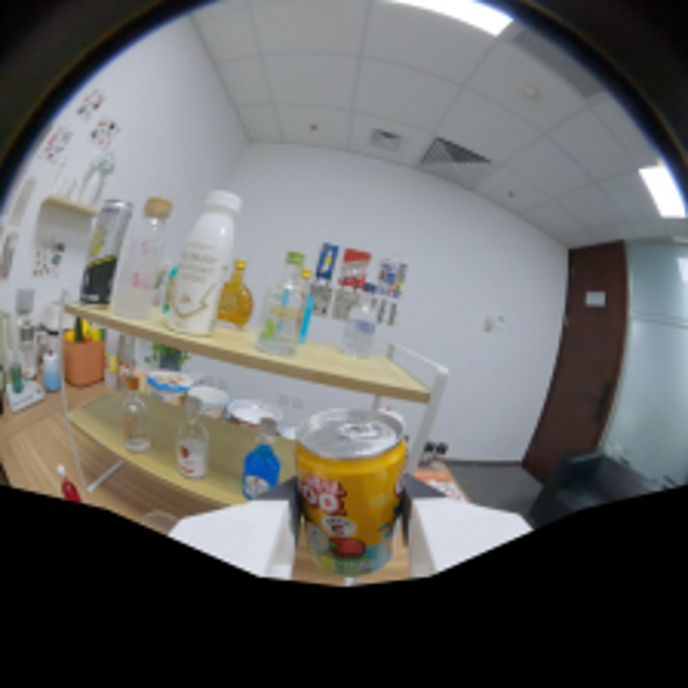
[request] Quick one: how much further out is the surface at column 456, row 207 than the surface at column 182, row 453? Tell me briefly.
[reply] Close to 1.76 m.
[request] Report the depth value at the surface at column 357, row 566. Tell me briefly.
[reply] Close to 0.10 m.
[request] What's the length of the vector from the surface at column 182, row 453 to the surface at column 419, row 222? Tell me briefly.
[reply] Roughly 2.25 m in a straight line.
